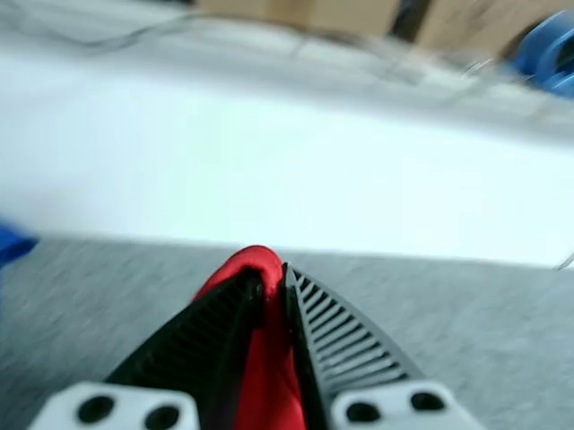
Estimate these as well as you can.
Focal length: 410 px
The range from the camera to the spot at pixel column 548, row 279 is 62.3cm.
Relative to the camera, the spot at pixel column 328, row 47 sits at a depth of 37.4cm.
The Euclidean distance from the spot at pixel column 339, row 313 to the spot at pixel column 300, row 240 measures 42.1cm.
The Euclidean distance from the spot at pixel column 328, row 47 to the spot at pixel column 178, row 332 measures 33.6cm.
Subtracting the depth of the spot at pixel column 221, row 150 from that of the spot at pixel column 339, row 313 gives -32.0cm.
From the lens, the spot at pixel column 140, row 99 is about 37.9cm away.
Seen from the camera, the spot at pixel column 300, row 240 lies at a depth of 52.6cm.
